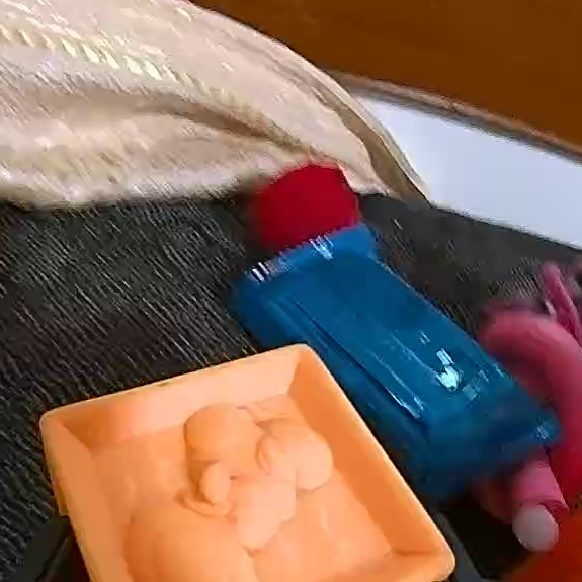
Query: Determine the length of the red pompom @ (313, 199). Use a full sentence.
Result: The longest side of the red pompom @ (313, 199) is approximately 3.9 cm.
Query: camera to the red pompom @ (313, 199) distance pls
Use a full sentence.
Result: The red pompom @ (313, 199) sits 21.6 cm from the camera.
